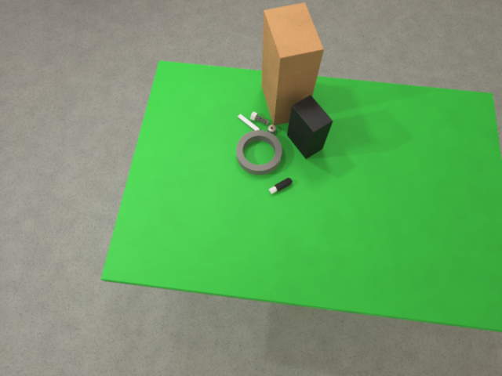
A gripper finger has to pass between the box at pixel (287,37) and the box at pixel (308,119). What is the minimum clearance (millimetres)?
about 17 millimetres
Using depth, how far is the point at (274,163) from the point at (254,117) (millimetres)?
about 135 millimetres
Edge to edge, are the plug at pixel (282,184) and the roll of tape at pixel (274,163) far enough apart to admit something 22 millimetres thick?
yes
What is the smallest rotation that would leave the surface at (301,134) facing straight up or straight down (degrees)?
about 90°
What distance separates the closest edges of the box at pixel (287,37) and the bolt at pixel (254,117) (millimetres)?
about 9 millimetres
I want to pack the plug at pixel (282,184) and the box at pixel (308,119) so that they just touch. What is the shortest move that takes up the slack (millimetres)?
about 65 millimetres
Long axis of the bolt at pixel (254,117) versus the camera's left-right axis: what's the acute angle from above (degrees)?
about 30°
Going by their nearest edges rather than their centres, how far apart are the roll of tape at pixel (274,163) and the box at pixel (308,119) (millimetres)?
about 32 millimetres
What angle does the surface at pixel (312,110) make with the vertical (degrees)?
about 90°
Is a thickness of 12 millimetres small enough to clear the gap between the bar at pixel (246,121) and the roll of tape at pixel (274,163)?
no
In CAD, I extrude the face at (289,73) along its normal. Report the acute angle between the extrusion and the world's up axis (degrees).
about 90°
